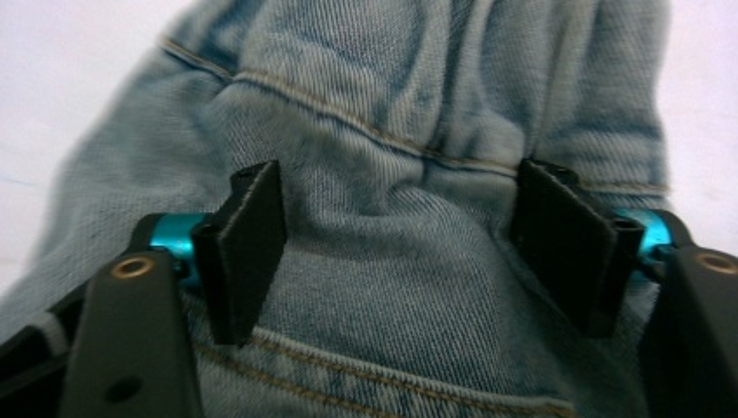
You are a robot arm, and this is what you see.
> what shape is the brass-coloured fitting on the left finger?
Round, like a ring
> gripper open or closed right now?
It's open, with the two fingers well apart.
> how about the point at (178, 192), is it farther than 10in from the camera
no
> Is distance camera to the point at (571, 100) smaller than 2.4in?
no
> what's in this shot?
A rumpled piece of blue denim with tan stitching on a pale surface, with black and teal gripper fingers in front of it.
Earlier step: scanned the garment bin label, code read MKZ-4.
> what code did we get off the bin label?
MKZ-4
> How far back from the lens is the stitched denim at pixel (392, 244)? Reply in plain English.
Somewhere near 4.0in.
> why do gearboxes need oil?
Oil cuts friction and wear between the gear teeth and helps carry heat away.
